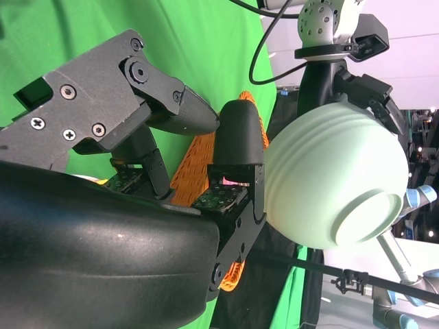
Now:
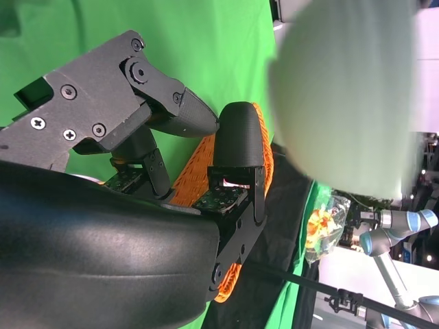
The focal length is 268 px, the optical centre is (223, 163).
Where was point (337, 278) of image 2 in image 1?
[342, 260]
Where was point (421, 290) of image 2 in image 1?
[424, 264]
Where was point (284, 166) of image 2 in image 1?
hidden
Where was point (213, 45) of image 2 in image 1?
[200, 36]
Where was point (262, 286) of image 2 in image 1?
[268, 273]
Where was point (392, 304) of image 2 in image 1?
[398, 280]
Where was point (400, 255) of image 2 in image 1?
[402, 233]
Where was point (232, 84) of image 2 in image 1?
[222, 74]
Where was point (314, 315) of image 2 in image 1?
[322, 298]
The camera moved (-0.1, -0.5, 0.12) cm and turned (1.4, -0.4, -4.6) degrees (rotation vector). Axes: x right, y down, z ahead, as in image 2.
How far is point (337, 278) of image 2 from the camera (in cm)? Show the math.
Same point in image 1: (342, 260)
Lens distortion: small
Without the rotation = (342, 260) rotated by (-1.4, 0.4, 4.6) degrees = (337, 277)
Shift in y = 277 − 278 = -1 px, too small to triangulate
Depth by eye ≈ 180.2 cm
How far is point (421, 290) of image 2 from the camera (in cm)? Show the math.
Same point in image 1: (424, 264)
Lens distortion: small
Without the rotation = (424, 264) rotated by (-1.4, 0.4, 4.6) degrees = (420, 288)
Shift in y = 288 − 290 = -2 px, too small to triangulate
Depth by eye ≈ 156.9 cm
